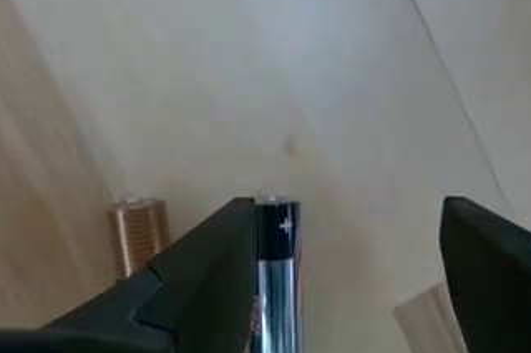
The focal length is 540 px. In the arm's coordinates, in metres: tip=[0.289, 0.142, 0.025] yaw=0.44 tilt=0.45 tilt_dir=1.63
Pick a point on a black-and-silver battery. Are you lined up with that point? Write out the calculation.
Black-and-silver battery: pixel (276, 348)
Spot straight below the gripper: (316, 207)
Offset right in the picture: about -0.012 m
Offset up in the picture: about -0.032 m
Picture right, in the arm's axes = (cos(yaw), sin(yaw)) = (cos(0.44), sin(0.44)) = (0.905, 0.426)
Picture up, in the arm's axes = (-sin(yaw), cos(yaw)) = (-0.426, 0.905)
Move = offset right * picture right + offset up * picture up = -0.012 * (0.905, 0.426) + (-0.032) * (-0.426, 0.905) = (0.003, -0.034) m
Target = tip + move = (0.289, 0.142) + (0.003, -0.034) = (0.292, 0.108) m
Length of the move = sqrt(0.003^2 + (-0.034)^2) = 0.034 m
Lined up (within 0.02 m)? 0.034 >= 0.02, so no
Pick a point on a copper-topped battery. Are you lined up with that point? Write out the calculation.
Copper-topped battery: pixel (140, 212)
Spot straight below the gripper: (316, 207)
Offset right in the picture: about -0.043 m
Offset up in the picture: about -0.001 m
Picture right, in the arm's axes = (cos(yaw), sin(yaw)) = (cos(0.44), sin(0.44)) = (0.905, 0.426)
Picture up, in the arm's axes = (-sin(yaw), cos(yaw)) = (-0.426, 0.905)
Move = offset right * picture right + offset up * picture up = -0.043 * (0.905, 0.426) + (-0.001) * (-0.426, 0.905) = (-0.038, -0.019) m
Target = tip + move = (0.289, 0.142) + (-0.038, -0.019) = (0.251, 0.123) m
Length of the move = sqrt((-0.038)^2 + (-0.019)^2) = 0.042 m
Lined up (within 0.02 m)? 0.042 >= 0.02, so no
